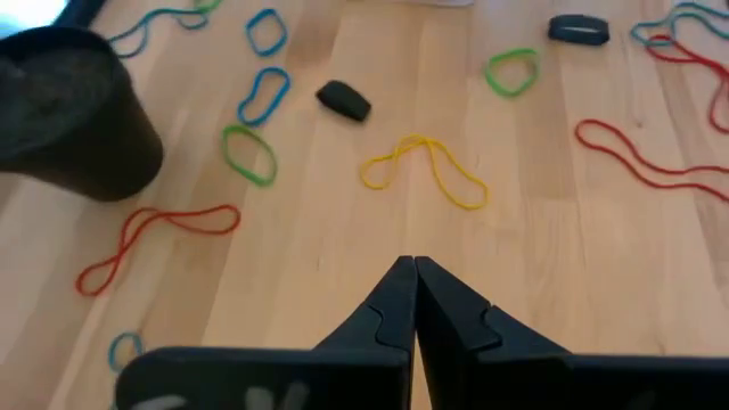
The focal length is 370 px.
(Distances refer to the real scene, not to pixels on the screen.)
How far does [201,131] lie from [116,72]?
93 millimetres

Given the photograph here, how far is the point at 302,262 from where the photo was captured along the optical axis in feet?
0.961

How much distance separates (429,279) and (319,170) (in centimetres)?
25.3

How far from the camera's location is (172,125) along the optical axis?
35.6 centimetres

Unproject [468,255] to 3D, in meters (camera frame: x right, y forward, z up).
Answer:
(0.079, 0.290, -0.037)

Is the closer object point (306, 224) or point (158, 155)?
point (306, 224)

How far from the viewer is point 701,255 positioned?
0.282 metres

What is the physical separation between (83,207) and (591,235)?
43.0cm

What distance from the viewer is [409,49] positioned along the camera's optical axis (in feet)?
1.272

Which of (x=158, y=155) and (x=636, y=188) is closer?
(x=636, y=188)

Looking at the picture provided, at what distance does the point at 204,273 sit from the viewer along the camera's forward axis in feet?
0.956

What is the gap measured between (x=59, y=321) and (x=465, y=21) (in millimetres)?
468

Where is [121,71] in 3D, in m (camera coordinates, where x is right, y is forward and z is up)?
(-0.183, 0.271, 0.102)

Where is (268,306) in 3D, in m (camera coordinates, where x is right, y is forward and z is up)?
(-0.075, 0.279, -0.074)

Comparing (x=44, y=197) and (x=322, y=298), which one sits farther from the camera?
(x=44, y=197)

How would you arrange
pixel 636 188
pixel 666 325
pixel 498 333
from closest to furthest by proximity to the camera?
pixel 498 333 → pixel 666 325 → pixel 636 188

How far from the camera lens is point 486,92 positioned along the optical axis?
1.177 ft

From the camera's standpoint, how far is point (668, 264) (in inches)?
11.04

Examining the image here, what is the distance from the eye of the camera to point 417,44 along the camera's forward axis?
0.391m

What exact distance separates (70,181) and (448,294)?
0.313 meters

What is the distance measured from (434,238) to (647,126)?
22.9 centimetres

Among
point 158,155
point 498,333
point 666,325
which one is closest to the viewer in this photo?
point 498,333

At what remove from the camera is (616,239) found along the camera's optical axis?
0.291 meters
